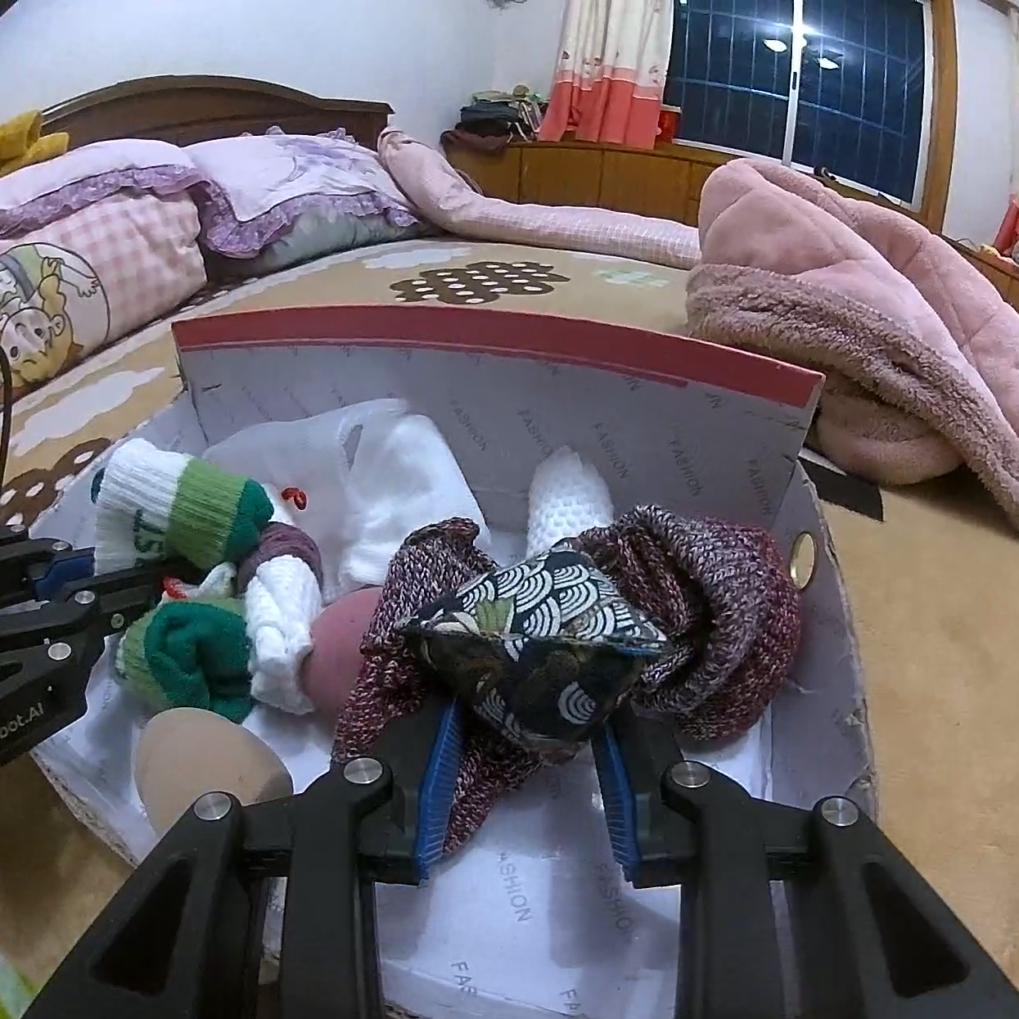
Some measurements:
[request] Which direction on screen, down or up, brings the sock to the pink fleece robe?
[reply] up
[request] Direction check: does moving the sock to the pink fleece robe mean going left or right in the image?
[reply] right
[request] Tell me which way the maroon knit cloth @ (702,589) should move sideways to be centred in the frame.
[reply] left
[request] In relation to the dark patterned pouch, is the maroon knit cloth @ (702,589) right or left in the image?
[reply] right
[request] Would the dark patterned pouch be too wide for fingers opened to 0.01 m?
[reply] yes
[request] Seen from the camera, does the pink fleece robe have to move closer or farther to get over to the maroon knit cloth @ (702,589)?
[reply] closer
